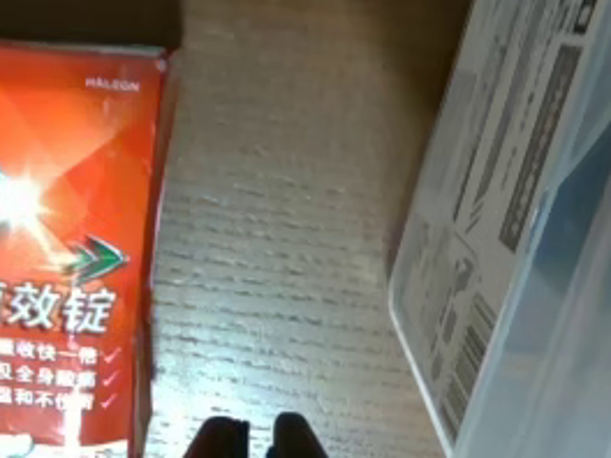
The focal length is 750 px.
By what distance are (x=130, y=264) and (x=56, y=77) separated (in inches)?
1.44

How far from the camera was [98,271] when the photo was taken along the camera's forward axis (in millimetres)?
135

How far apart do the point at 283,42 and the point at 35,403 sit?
8.9 cm

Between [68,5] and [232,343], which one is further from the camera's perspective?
[232,343]

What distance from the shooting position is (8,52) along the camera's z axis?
0.408 feet

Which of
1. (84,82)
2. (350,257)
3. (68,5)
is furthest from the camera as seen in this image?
(350,257)

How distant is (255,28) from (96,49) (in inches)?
1.66

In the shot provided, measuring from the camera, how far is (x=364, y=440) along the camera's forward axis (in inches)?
7.76

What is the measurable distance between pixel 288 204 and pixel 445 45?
5.0 centimetres

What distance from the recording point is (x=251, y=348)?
0.185 meters

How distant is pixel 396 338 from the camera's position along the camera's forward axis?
0.618 ft

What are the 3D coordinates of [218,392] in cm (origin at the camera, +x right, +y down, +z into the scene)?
(-2.2, 4.0, 18.8)

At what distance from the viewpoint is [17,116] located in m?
0.125

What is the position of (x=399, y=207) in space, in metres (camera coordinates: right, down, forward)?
(0.021, -0.005, 0.177)

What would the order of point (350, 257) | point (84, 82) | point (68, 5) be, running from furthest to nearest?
point (350, 257) > point (68, 5) > point (84, 82)

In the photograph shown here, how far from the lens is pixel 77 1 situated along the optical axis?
15.3cm

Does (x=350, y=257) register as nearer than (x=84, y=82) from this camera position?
No

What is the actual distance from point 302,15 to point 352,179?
3.9cm

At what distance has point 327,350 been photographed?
0.187 m

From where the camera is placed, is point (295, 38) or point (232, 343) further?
point (232, 343)

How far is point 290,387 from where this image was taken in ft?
0.622

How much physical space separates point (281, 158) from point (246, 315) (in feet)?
0.130

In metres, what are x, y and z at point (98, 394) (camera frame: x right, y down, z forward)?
(-0.040, 0.032, 0.143)
